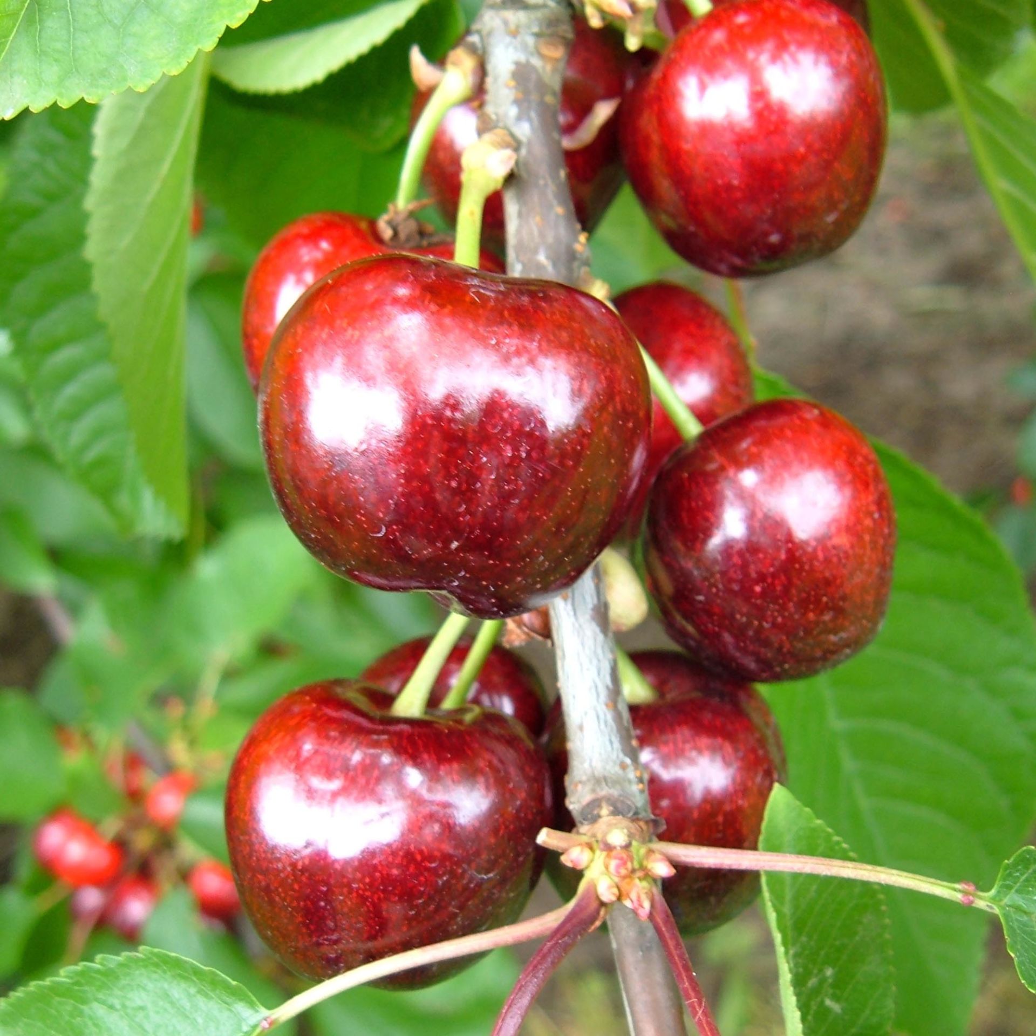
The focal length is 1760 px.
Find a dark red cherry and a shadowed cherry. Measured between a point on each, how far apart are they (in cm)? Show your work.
Dark red cherry: pixel (453, 431), depth ≈ 12.7 cm
Shadowed cherry: pixel (381, 827), depth ≈ 14.1 cm
Difference in the image plane ≈ 3.2 cm
Depth difference = 14.1 - 12.7 = 1.4 cm
Distance = √(difference in the image plane² + depth difference²) = √(3.2² + 1.4²) = 3.5 cm
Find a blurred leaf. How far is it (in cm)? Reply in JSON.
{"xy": [147, 259], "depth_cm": 17.0}
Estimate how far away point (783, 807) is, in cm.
13.6
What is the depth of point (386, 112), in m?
0.18
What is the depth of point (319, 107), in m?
0.18
